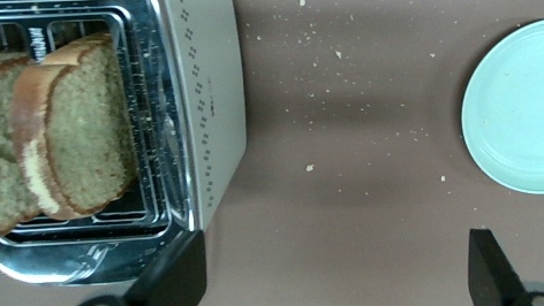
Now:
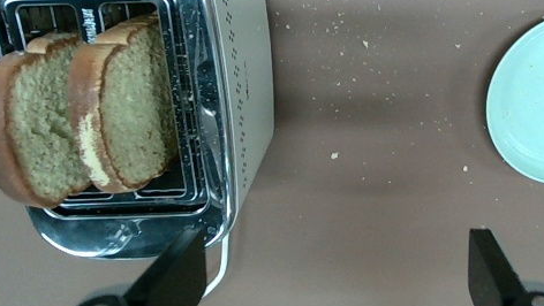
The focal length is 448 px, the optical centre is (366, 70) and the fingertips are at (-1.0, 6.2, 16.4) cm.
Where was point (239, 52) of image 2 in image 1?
[202, 68]
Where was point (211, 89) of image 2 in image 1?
[169, 108]
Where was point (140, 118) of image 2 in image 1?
[95, 140]
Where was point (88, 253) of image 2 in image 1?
[45, 279]
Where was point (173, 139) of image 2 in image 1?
[133, 160]
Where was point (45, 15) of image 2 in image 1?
out of view
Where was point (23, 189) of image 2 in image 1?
out of view
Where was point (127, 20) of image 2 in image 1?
[81, 37]
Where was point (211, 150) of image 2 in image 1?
[172, 170]
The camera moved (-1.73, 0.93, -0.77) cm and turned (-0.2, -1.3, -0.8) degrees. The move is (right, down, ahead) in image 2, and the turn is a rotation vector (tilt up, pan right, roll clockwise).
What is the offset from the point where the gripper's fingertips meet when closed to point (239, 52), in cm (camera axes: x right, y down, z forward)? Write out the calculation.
Match in image 1: (202, 68)
Lens distortion: small
Corrected for the turn = (202, 68) rotated by (0.2, 1.3, 0.8) degrees = (213, 64)
Shift in x = 213 − 239 = -26 px
Pixels from centre = 213 − 366 = -153 px
Depth = (focal length × move right − pixels from centre × move ahead) ÷ shift = (448 × (-1.73) − (-153) × (-0.77)) ÷ (-26) = (-775.04 − 117.81) ÷ (-26) = -892.85 ÷ (-26) = 34.3 cm
Right of the camera = (x − centre x) × depth ÷ focal length = (239 − 366) × 34.3 ÷ 448 = -9.7 cm
Down from the camera = (y − centre y) × depth ÷ focal length = (52 − 70) × 34.3 ÷ 448 = -1.4 cm
Offset = (right, down, depth) − fingertips = (-9.7, -1.4, 34.3) − (-1.0, 6.2, 16.4) = (-8.7, -7.6, 17.9) cm
Between the fingers? no
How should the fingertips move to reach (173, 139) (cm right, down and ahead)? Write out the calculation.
Match in image 1: (133, 160)
Lens distortion: small
Corrected for the turn = (133, 160) rotated by (0.2, 1.3, 0.8) degrees = (145, 154)
Shift in x = 145 − 173 = -28 px
Pixels from centre = 145 − 366 = -221 px
Depth = (focal length × move right − pixels from centre × move ahead) ÷ shift = (448 × (-1.73) − (-221) × (-0.77)) ÷ (-28) = (-775.04 − 170.17) ÷ (-28) = -945.21 ÷ (-28) = 33.8 cm
Right of the camera ≈ -14.7 cm
Down from the camera ≈ 5.3 cm
Offset = (right, down, depth) − fingertips = (-14.7, 5.3, 33.8) − (-1.0, 6.2, 16.4) = (-13.7, -0.9, 17.4) cm
Between the fingers? no
